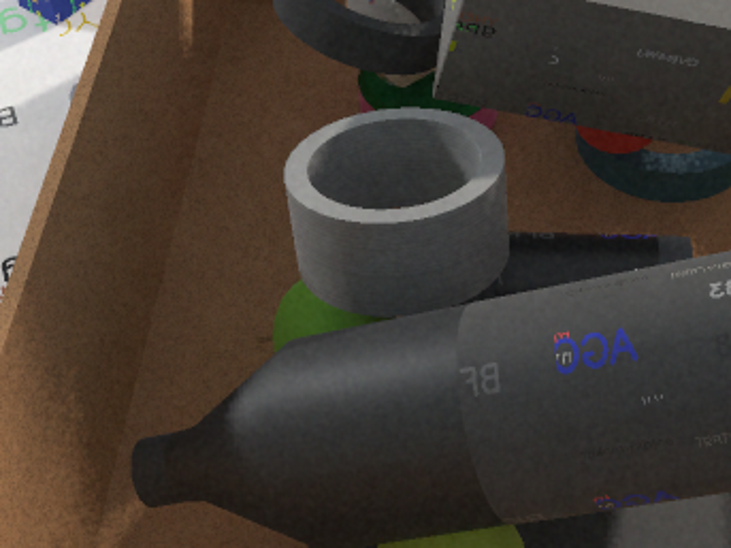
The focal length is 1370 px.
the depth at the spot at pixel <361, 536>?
53.7cm
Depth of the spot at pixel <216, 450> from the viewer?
55.4cm
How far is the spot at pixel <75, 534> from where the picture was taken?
63.0cm
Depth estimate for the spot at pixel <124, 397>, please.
70.2cm
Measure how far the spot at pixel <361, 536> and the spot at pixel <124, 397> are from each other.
20.8cm
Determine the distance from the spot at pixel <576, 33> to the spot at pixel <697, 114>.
8.6cm
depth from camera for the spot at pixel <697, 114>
65.1cm
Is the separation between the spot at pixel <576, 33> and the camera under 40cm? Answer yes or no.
No
